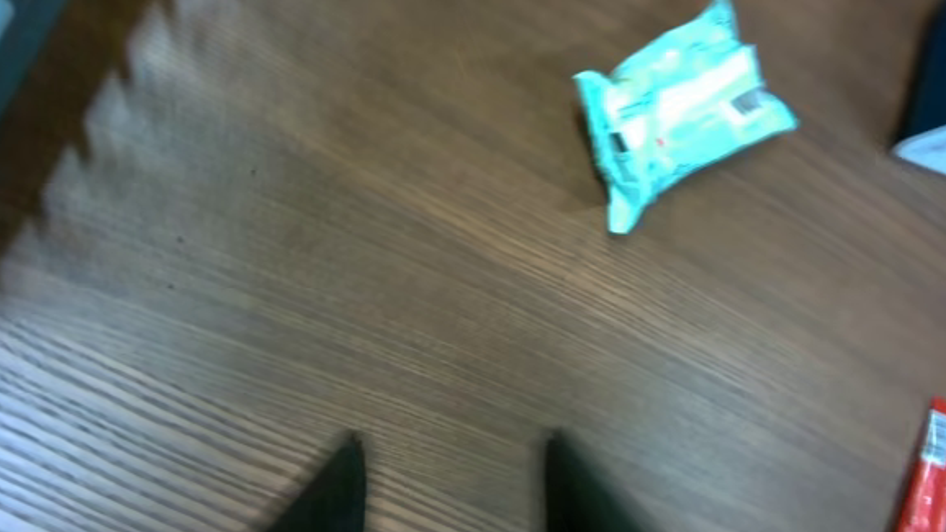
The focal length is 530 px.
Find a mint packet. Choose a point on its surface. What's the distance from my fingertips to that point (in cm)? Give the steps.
Where the fingertips would meet: at (453, 458), depth ~ 9.5 cm
Mint packet: at (680, 110), depth ~ 26.3 cm
Forward = object depth - fingertip depth = 26.3 - 9.5 = 16.8 cm
Right of the fingertips ~ 11.1 cm
Down from the fingertips ~ -11.3 cm
Total distance = sqrt(forward**2 + right**2 + down**2) = sqrt(16.8**2 + 11.1**2 + (-11.3)**2) = 23.1 cm
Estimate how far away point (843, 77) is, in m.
0.323
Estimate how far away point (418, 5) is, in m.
0.262
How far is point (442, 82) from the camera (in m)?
0.267
